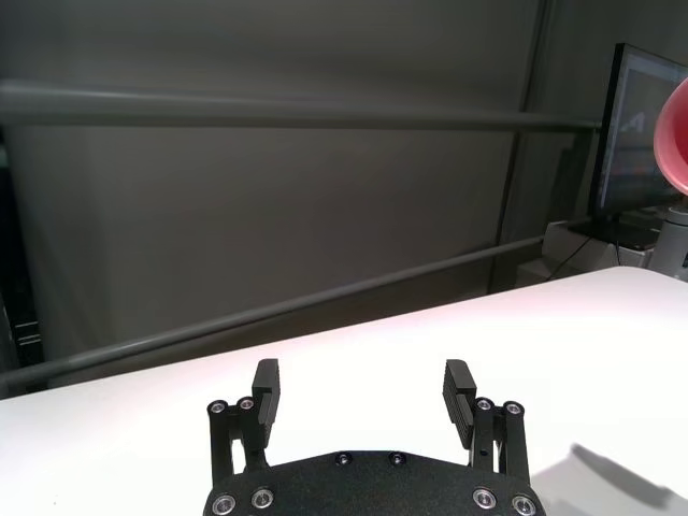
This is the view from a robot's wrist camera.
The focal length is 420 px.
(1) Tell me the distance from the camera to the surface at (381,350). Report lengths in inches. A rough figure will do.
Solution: 18 inches
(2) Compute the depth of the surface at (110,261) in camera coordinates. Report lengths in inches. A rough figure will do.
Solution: 30 inches
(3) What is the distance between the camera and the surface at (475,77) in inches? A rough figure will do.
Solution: 47 inches
